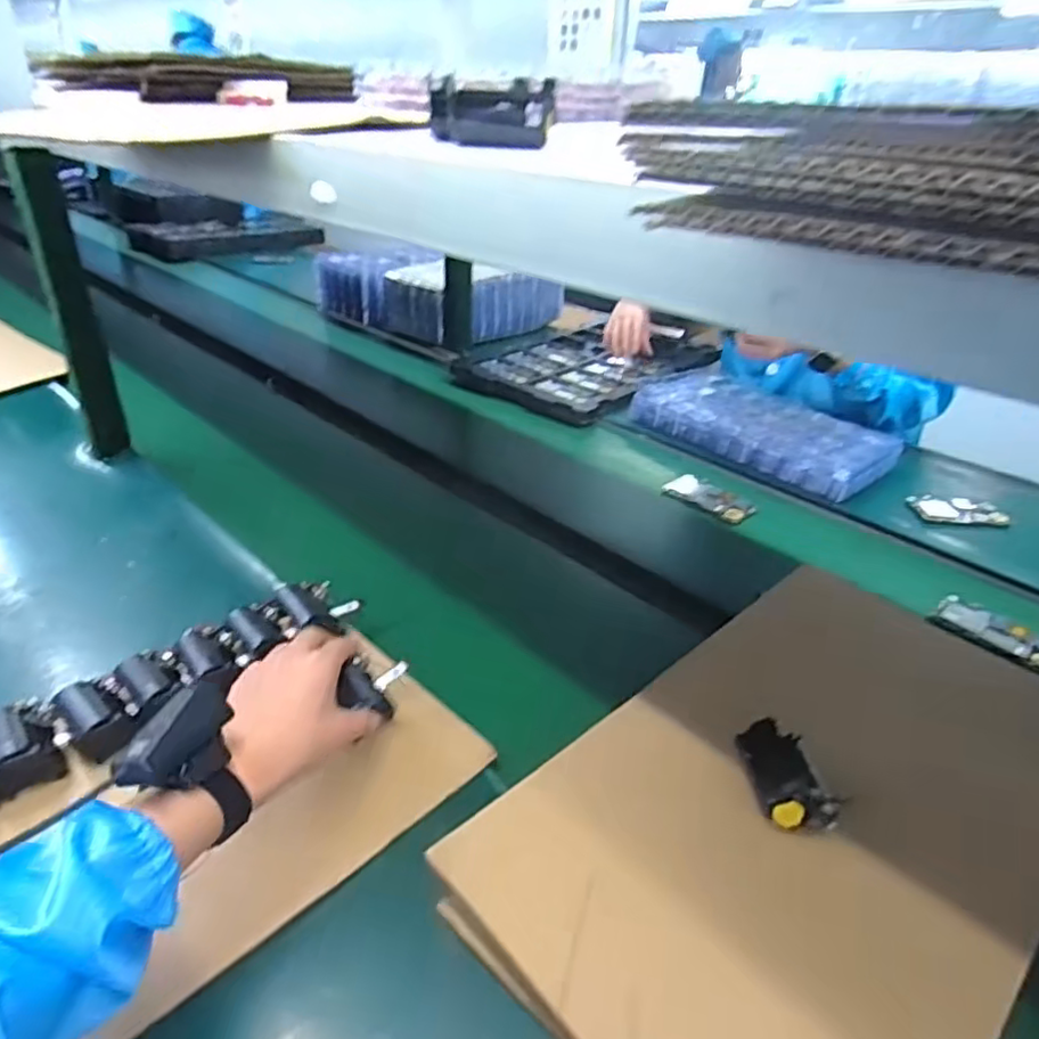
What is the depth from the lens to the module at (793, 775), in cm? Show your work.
Edges: (751, 723), (825, 830)
Actual span across the line of sight ≈ 9.5 cm
Span in pixels = √((825 - 751)² + (830 - 723)²) = 130 px
Focal length ≈ 690 px
Distance from the camera = focal length × actual span / span in pixels = 690 × 9.5 / 130 = 50.4 cm
